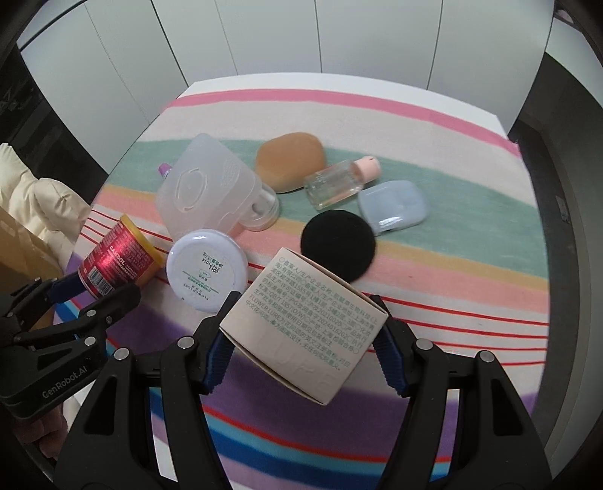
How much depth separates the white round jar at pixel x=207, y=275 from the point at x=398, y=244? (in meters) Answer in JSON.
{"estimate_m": 0.026}

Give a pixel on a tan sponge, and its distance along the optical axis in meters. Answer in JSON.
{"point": [290, 160], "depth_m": 0.187}

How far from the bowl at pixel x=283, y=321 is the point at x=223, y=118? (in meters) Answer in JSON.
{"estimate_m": null}

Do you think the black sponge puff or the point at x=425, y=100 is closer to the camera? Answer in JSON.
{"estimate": "black sponge puff"}

